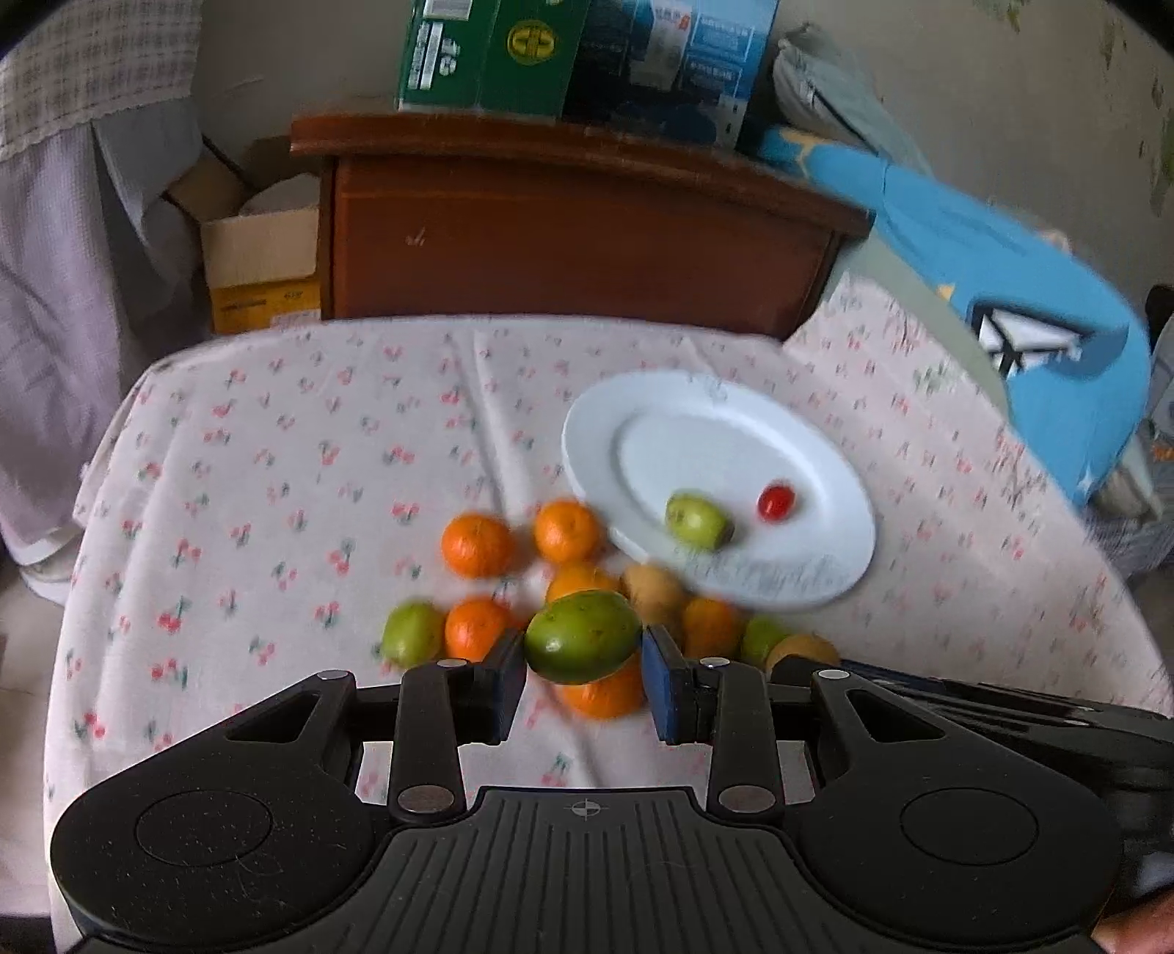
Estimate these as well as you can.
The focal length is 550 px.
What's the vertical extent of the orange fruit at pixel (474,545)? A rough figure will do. about 0.02 m
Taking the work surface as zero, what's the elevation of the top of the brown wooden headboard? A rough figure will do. about 0.16 m
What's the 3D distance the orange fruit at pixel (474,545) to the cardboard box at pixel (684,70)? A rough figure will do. about 0.57 m
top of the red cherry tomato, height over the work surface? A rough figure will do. about 0.02 m
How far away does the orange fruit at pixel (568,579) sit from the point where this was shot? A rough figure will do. about 0.23 m
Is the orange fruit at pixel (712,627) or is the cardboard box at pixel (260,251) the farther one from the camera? the cardboard box
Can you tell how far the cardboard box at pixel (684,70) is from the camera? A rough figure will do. about 0.46 m
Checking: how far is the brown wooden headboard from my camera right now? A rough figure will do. about 0.34 m
